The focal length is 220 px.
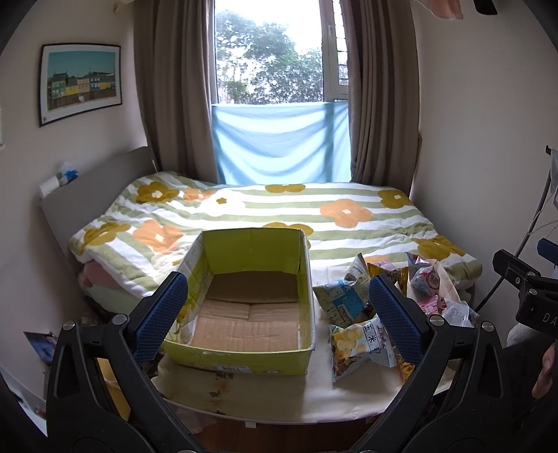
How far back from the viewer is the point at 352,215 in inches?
45.38

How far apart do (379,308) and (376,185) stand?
1.615 m

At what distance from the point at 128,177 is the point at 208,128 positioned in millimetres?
694

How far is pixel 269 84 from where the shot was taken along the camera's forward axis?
1486 millimetres

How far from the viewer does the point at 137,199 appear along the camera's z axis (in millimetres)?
1127

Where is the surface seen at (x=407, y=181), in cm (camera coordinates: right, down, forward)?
(102.8, -30.5, 149.5)

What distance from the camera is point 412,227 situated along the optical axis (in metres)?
1.024

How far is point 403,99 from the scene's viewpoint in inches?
49.86

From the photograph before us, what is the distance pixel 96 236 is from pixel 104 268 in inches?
9.57

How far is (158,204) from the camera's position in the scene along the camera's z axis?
45.17 inches

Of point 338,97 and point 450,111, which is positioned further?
point 338,97

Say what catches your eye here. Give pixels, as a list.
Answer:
- small cloth-covered table (265, 390)
- blue-white bag (344, 300)

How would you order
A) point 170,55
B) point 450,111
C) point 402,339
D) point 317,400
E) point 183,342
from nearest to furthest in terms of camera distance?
point 402,339
point 317,400
point 183,342
point 450,111
point 170,55

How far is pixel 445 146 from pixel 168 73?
203.9 cm

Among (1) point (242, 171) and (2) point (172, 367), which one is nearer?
(2) point (172, 367)

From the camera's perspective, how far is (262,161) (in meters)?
1.618

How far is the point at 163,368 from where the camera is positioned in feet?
0.967

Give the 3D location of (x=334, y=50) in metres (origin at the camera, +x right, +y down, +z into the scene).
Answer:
(0.443, -1.362, 1.293)
